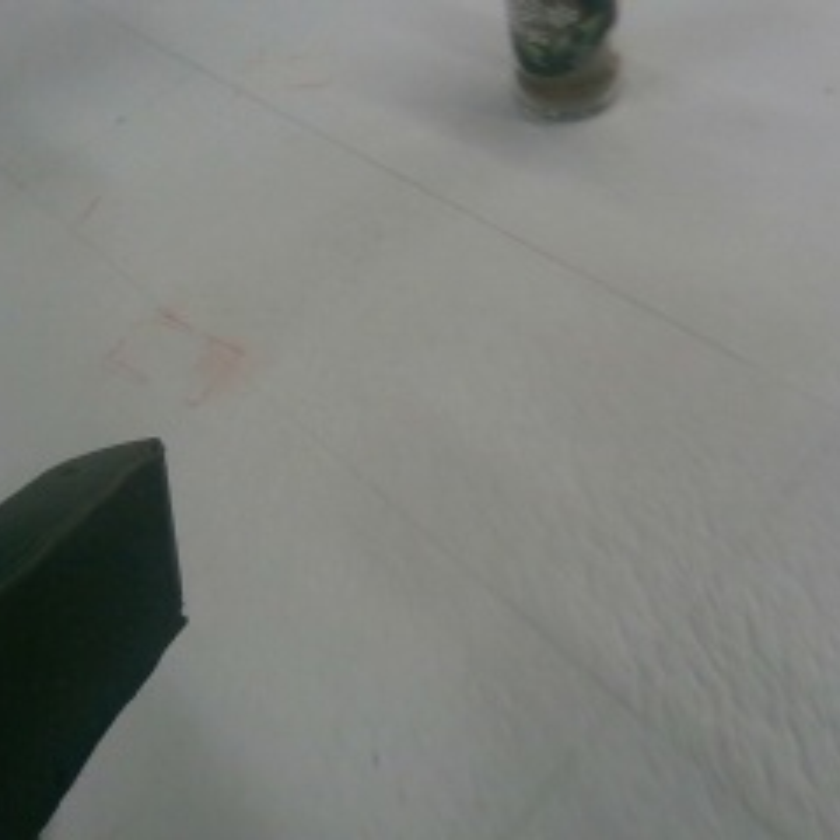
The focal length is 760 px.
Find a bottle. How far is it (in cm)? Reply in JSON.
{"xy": [561, 61], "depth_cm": 25.8}
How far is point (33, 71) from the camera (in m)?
0.36
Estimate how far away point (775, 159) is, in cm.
24.9
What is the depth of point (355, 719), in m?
0.17
